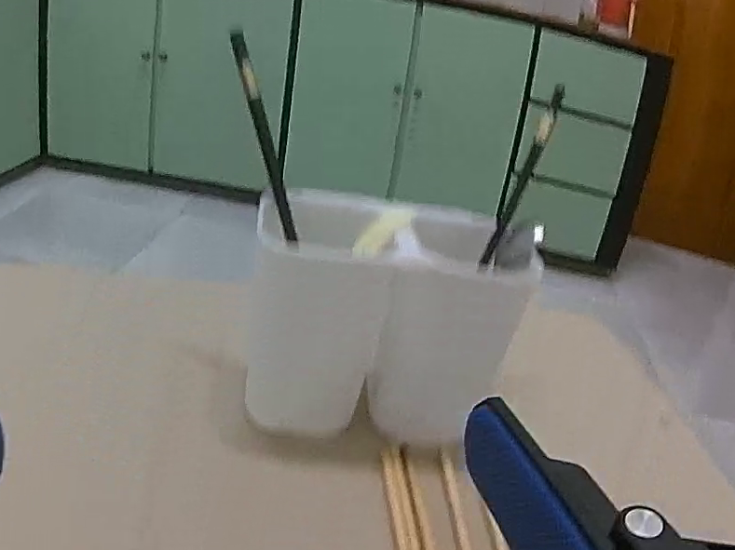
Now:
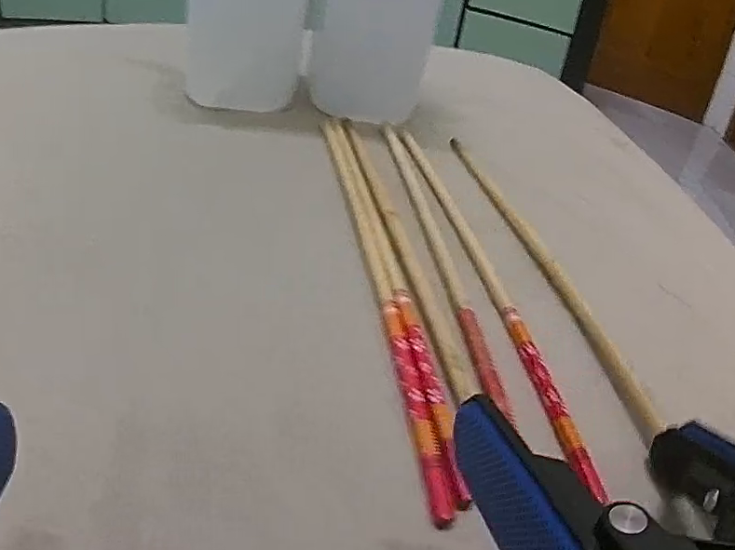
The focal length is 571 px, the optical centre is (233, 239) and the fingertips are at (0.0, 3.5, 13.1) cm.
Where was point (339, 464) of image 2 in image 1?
out of view
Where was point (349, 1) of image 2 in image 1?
[418, 337]
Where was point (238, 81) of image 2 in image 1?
[300, 411]
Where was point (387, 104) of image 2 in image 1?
[446, 429]
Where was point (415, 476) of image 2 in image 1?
out of view
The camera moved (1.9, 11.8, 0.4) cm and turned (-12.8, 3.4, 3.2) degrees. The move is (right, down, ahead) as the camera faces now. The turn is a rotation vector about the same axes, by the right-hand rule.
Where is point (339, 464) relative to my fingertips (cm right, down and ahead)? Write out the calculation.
In image 1: out of view, so can't triangulate
Depth ≈ 16.0 cm
Right of the camera ≈ 3.2 cm
Down from the camera ≈ 6.8 cm
Offset = (right, down, depth) - fingertips = (3.2, 6.8, 16.0) - (0.0, 3.5, 13.1) = (3.2, 3.3, 2.9) cm
Between the fingers? no
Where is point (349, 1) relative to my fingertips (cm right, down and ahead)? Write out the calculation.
In image 1: (418, 337)
Lens distortion: too large to triangulate
Depth ≈ 29.3 cm
Right of the camera ≈ 6.5 cm
Down from the camera ≈ -13.2 cm
Offset = (right, down, depth) - fingertips = (6.5, -13.2, 29.3) - (0.0, 3.5, 13.1) = (6.5, -16.7, 16.2) cm
Between the fingers? no
